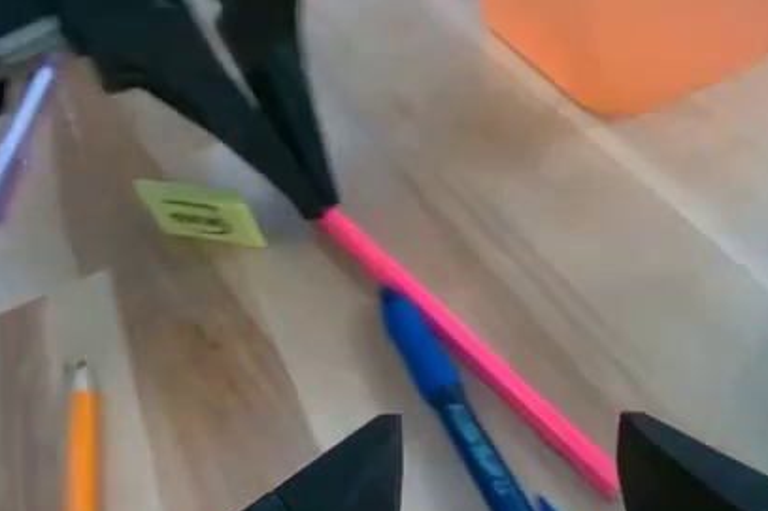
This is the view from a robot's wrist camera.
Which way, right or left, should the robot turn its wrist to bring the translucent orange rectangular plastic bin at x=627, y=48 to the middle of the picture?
right

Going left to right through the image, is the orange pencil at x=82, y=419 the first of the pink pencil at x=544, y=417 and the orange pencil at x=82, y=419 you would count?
yes

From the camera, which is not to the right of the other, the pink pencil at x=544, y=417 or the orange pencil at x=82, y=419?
the orange pencil

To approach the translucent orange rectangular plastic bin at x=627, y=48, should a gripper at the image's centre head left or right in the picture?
right

